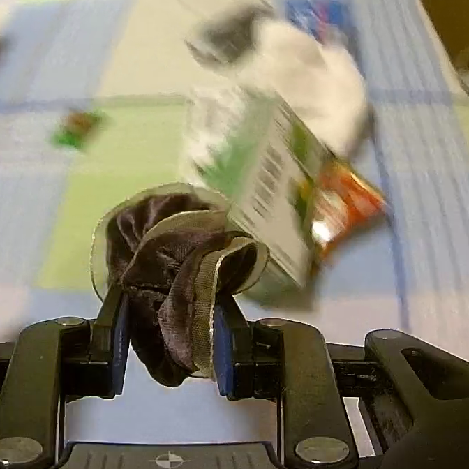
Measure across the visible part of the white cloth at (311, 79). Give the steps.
True size ≈ 9.9 cm
Endpoints: (255, 38), (366, 120)
Apparent size = √((366 − 255)² + (120 − 38)²) = 138 px
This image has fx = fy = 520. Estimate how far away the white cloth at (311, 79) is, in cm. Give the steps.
Depth = focal length × true size / apparent size = 520 × 9.9 / 138 = 37.3 cm
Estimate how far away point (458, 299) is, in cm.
26.8
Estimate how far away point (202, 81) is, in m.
0.43
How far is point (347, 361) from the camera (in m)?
0.09
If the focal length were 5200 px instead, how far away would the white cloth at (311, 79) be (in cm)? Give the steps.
Depth = focal length × true size / apparent size = 5200 × 9.9 / 138 = 373.0 cm
